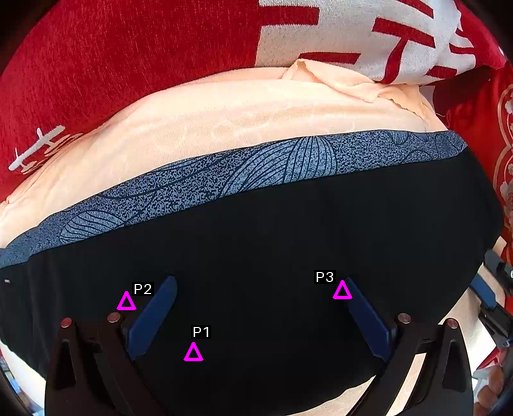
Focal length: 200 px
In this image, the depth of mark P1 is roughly 9.9 centimetres.
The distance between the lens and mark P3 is 11.0 centimetres.
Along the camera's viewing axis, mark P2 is 10.9 centimetres out.
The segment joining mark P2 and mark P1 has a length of 6.0 centimetres.
